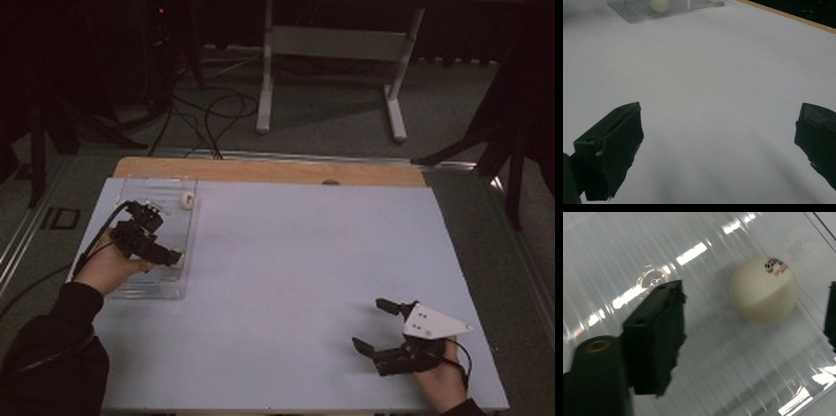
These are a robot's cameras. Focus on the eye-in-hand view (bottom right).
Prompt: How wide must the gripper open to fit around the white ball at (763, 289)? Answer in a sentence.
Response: The white ball at (763, 289) is roughly 0.040 meters across.

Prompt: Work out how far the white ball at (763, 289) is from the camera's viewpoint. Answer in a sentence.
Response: In camera coordinates, the white ball at (763, 289) has a depth of 0.136 meters.

